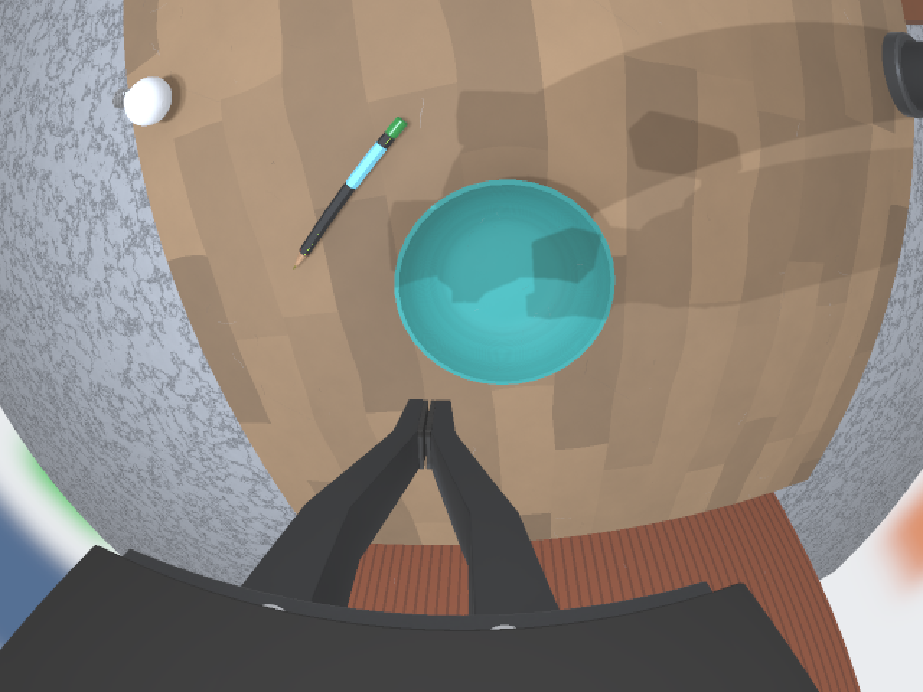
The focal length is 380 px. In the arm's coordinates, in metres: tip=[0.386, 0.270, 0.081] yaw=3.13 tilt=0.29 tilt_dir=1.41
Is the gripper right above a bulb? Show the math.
Bulb: at (144, 101)
Spot straight below the gripper: (451, 288)
Gap right in the picture ~ -0.213 m
Gap up in the picture ~ 0.159 m
Picture right, in the arm's axes = (cos(yaw), sin(yaw)) = (cos(3.13), sin(3.13)) = (-1.000, 0.012)
Picture up, in the arm's axes = (-sin(yaw), cos(yaw)) = (-0.012, -1.000)
Move = gap right * picture right + gap up * picture up = -0.213 * (-1.000, 0.012) + 0.159 * (-0.012, -1.000) = (0.211, -0.162) m
Target = tip + move = (0.386, 0.270) + (0.211, -0.162) = (0.597, 0.108) m
Distance to move = sqrt(0.211**2 + (-0.162)**2) = 0.266 m
Lined up (within 0.02 m)? 0.266 >= 0.02, so no
